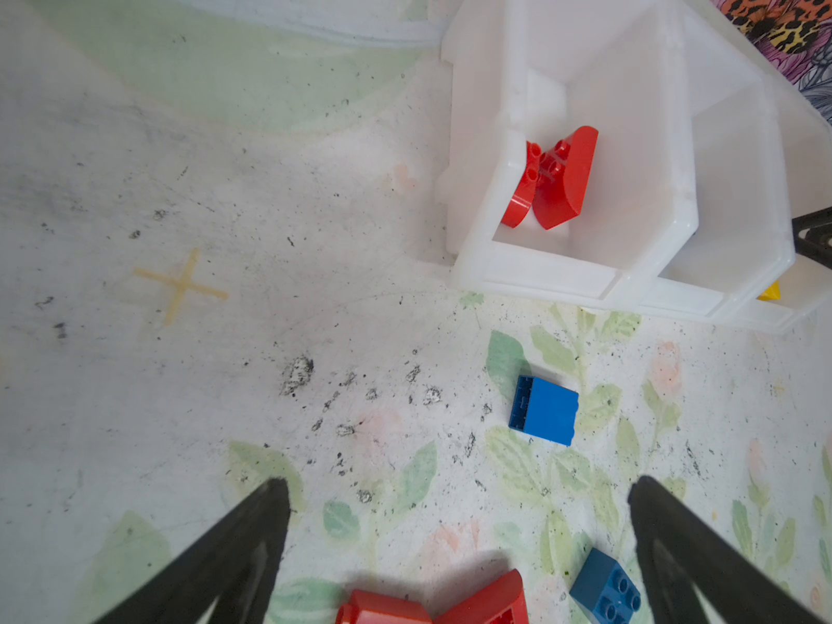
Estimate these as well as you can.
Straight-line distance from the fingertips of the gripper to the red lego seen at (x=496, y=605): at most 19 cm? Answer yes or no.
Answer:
yes
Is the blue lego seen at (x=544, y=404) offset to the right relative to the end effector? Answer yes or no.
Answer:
yes
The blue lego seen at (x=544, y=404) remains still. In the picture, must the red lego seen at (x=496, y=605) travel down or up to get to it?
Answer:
up
